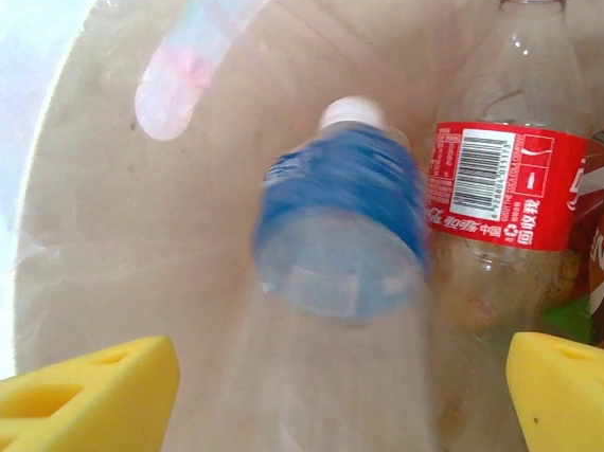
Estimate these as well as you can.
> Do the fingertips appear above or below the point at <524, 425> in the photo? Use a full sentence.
The fingertips appear above the point at <524, 425> in the photo.
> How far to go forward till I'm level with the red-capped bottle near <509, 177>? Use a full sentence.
The gripper's remaining advance to be level with the red-capped bottle near <509, 177> is 3.3 inches.
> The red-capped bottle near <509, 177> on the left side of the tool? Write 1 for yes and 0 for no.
0
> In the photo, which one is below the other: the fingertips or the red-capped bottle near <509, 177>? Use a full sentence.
In the photo, the fingertips are below the red-capped bottle near <509, 177>.
